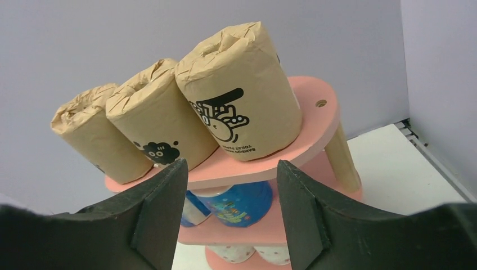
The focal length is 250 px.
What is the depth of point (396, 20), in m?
0.507
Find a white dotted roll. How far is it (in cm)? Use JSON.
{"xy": [235, 254], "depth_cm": 52.4}
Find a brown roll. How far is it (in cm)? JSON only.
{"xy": [81, 125], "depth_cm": 29.5}
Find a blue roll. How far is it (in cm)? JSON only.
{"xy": [239, 202], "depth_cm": 36.9}
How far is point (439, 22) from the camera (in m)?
0.410
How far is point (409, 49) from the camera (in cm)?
52.9
